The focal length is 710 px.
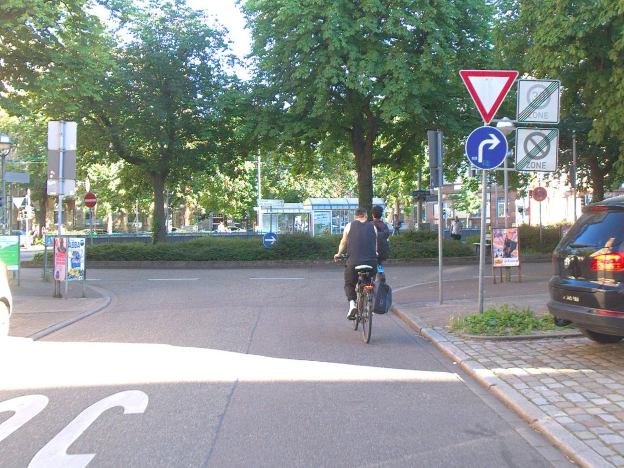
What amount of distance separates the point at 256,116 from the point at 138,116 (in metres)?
5.05

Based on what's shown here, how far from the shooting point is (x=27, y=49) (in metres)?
20.3

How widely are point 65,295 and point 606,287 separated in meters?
11.9

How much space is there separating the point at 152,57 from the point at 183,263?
24.2 ft

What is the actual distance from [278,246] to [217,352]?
1823 centimetres

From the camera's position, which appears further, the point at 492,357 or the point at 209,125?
the point at 209,125

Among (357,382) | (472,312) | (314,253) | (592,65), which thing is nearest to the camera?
(357,382)

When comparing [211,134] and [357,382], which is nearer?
[357,382]

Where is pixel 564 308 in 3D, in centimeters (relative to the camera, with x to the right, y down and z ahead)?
(273, 77, 769)

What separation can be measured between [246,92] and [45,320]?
16.4 meters

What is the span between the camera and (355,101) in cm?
2679

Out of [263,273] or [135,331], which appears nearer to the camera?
[135,331]

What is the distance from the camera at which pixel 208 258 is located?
27036 mm

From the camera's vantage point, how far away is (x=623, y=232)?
23.2ft

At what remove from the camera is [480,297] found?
13440mm

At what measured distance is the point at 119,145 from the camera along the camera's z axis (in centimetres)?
2971

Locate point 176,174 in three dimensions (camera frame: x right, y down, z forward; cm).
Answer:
(-591, -247, 3088)

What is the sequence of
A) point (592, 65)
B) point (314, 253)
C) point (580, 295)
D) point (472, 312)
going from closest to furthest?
point (580, 295) < point (472, 312) < point (592, 65) < point (314, 253)

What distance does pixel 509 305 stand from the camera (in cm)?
1214

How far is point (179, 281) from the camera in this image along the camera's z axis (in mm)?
19165

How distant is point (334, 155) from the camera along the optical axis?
34447 mm

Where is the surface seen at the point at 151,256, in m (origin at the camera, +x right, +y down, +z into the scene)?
(-6.27, 0.83, 27.73)

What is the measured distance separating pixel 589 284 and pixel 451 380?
168 centimetres
